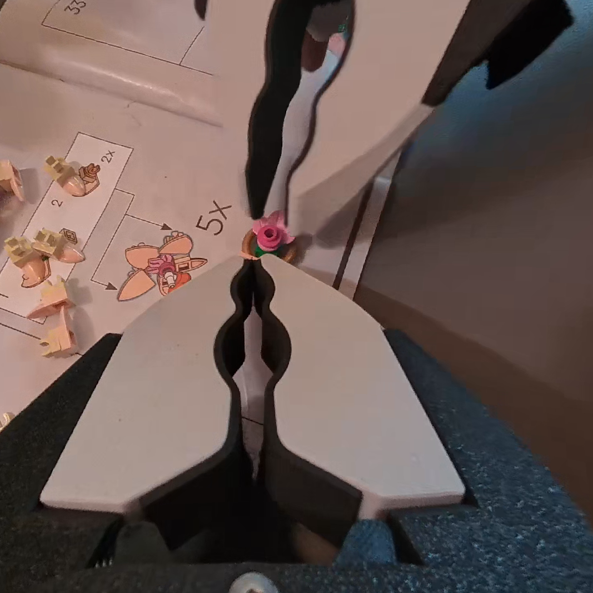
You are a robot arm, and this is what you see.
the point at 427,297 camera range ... 15.9cm.
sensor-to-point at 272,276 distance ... 11.5cm.
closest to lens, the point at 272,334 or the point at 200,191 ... The point at 272,334.
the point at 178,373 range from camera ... 8.4cm.
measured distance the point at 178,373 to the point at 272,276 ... 4.0cm.
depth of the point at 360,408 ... 8.0cm.
